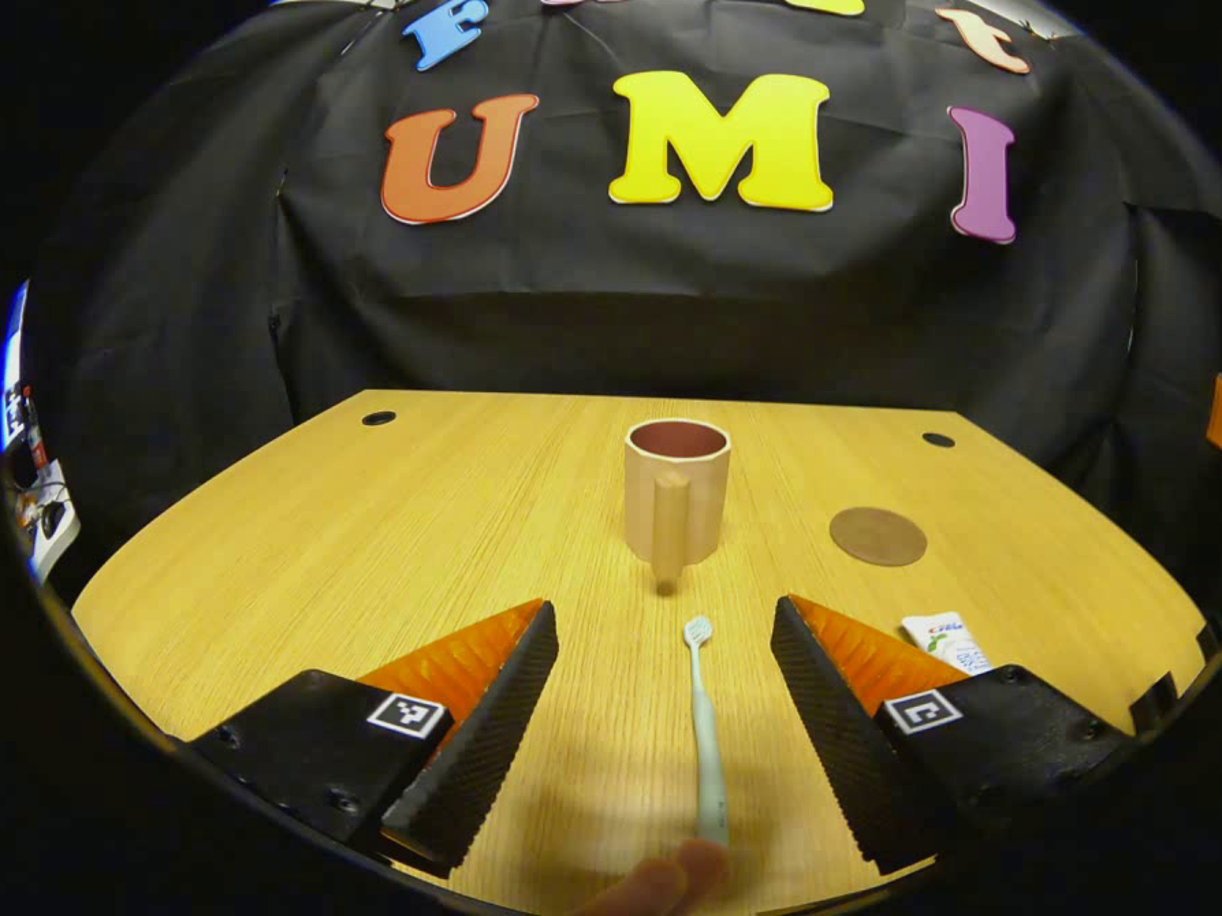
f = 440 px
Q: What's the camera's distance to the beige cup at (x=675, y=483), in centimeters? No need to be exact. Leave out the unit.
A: 26
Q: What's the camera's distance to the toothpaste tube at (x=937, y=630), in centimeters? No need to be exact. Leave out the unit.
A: 21
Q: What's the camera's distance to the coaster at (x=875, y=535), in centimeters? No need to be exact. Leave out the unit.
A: 35
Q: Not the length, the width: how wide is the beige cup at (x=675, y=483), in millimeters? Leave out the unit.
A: 69
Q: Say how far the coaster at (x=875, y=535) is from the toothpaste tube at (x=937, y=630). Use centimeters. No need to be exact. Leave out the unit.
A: 14
